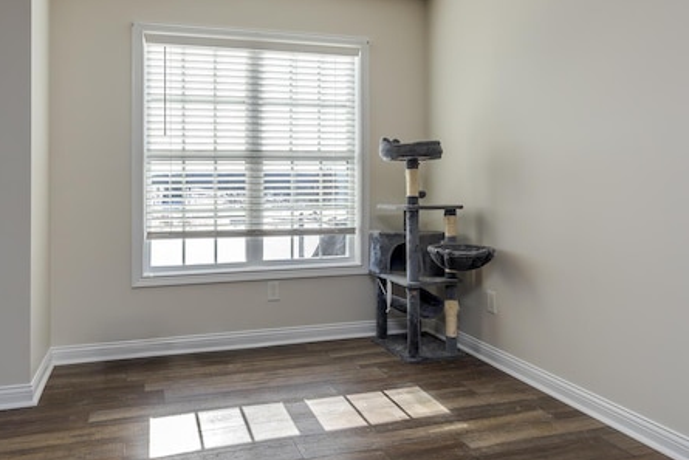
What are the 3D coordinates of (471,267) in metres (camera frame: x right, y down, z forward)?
(0.69, 0.20, 2.95)

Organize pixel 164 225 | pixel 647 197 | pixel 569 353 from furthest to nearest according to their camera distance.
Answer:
pixel 164 225, pixel 569 353, pixel 647 197

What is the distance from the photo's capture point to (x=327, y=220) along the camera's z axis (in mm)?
3587

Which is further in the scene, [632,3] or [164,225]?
[164,225]

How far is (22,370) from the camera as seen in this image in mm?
2394

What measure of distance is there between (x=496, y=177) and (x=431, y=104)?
871 mm

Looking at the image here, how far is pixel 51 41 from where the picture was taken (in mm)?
2793

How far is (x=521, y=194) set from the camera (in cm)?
294

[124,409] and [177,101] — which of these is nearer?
[124,409]

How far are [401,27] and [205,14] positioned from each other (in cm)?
140

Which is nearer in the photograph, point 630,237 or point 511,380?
point 630,237

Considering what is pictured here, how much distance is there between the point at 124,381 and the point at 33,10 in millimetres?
1973

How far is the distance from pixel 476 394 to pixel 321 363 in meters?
0.88

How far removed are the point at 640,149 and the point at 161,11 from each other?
8.79 feet

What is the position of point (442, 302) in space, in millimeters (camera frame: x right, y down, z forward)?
(630, 473, 3490)

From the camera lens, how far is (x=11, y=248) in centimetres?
235

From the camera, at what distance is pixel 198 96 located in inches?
126

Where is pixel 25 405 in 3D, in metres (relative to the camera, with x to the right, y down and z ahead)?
(-1.54, 0.85, 2.38)

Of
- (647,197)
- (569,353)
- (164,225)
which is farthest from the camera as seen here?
(164,225)

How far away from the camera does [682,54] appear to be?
6.86 feet

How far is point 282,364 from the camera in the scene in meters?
3.05

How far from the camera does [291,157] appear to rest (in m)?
3.44

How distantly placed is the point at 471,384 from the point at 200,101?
232 centimetres
